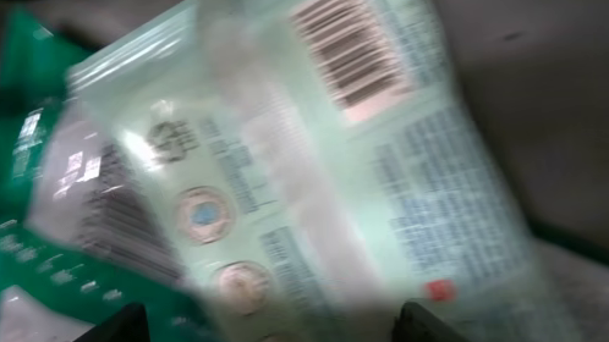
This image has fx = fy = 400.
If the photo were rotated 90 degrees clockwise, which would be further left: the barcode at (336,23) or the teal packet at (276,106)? the teal packet
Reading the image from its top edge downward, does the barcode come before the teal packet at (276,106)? yes
